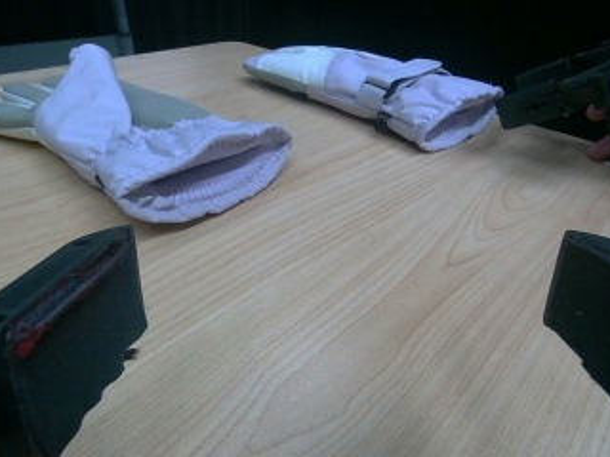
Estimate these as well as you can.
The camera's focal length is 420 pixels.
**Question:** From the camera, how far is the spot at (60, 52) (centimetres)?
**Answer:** 120.8 cm.

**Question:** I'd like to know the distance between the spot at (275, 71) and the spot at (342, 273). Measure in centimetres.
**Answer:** 27.2 cm.

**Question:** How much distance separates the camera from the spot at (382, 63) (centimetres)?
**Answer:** 35.8 cm.

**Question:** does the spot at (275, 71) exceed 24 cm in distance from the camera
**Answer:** Yep.

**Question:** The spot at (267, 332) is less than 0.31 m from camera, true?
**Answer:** Yep.

